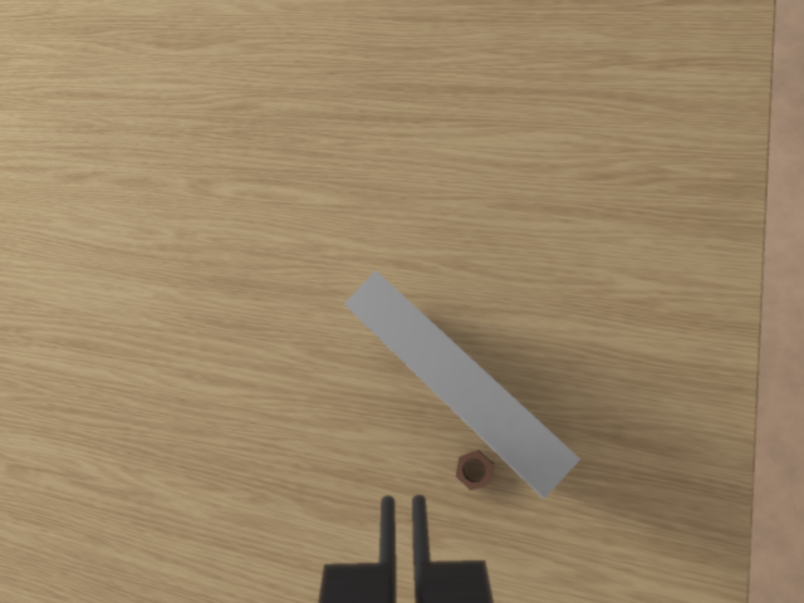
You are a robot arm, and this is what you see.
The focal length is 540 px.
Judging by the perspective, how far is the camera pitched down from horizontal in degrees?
about 72°
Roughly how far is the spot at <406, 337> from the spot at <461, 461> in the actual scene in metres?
about 0.095 m
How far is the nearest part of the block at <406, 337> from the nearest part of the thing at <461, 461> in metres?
about 0.009 m
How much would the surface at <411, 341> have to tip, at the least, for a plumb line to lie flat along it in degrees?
about 90°
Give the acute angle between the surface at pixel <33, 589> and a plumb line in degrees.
about 90°
